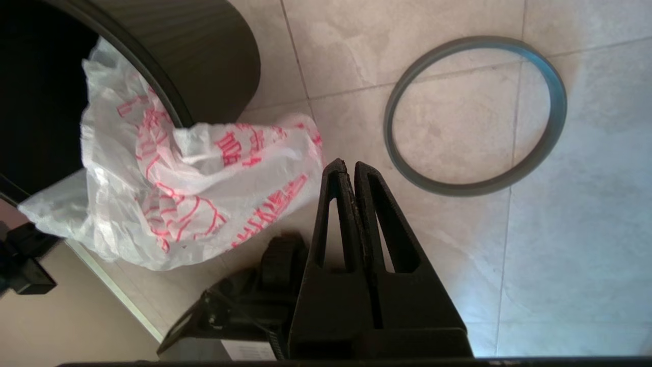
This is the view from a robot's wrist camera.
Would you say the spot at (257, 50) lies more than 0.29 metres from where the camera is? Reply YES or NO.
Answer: YES
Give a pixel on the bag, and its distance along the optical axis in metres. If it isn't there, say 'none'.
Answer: (204, 193), 0.30 metres
